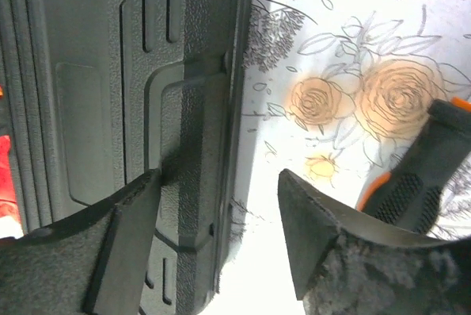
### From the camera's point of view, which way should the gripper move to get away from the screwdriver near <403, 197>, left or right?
left

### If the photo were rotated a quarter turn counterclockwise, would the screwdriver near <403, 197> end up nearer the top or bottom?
top

